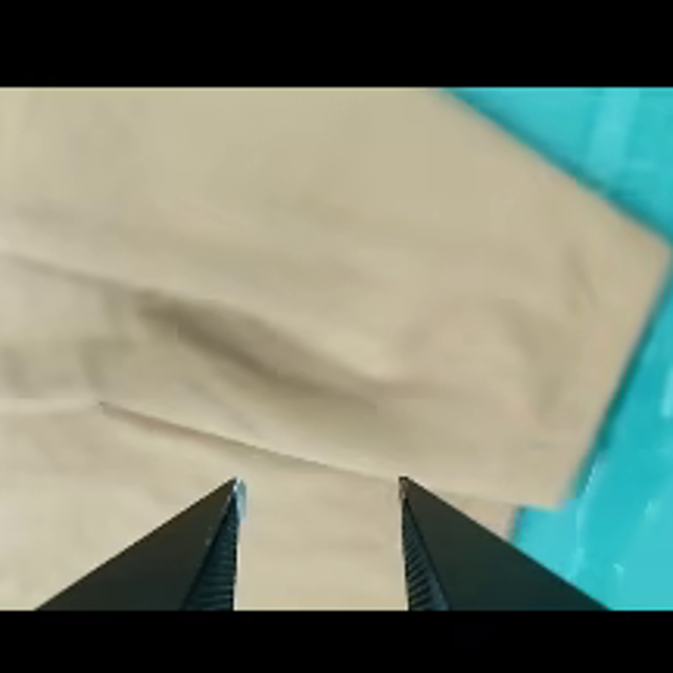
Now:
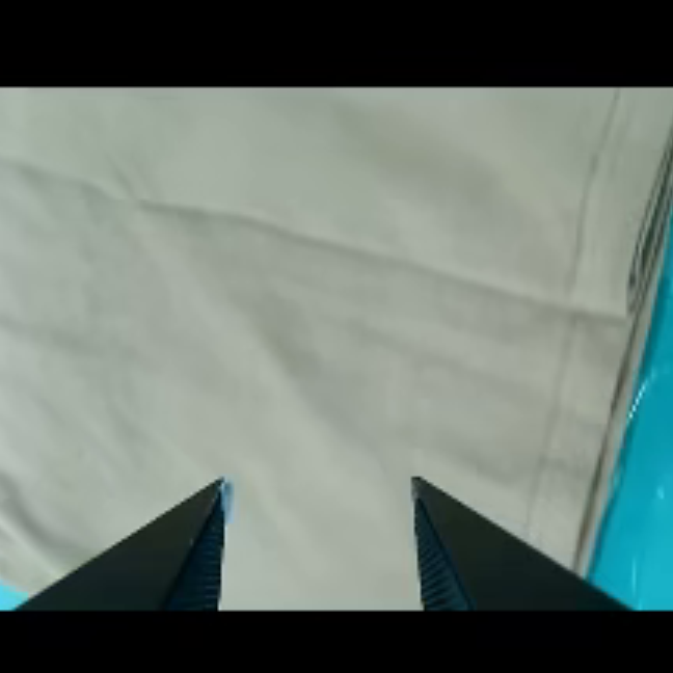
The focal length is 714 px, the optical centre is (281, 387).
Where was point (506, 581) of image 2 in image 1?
on the gripper
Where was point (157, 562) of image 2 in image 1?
on the gripper
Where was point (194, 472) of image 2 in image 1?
out of view
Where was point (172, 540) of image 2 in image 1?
on the gripper
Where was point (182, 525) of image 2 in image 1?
on the gripper
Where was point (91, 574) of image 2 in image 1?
on the gripper
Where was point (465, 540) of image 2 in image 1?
on the gripper
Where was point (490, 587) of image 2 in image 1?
on the gripper
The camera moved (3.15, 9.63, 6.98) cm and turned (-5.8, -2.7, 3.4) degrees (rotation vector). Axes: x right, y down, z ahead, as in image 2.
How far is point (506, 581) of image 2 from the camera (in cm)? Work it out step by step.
In image 1: it moves with the camera, so can't triangulate
Depth by eye ≈ 11.2 cm
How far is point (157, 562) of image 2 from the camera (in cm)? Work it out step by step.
In image 1: it moves with the camera, so can't triangulate
Depth by eye ≈ 12.2 cm
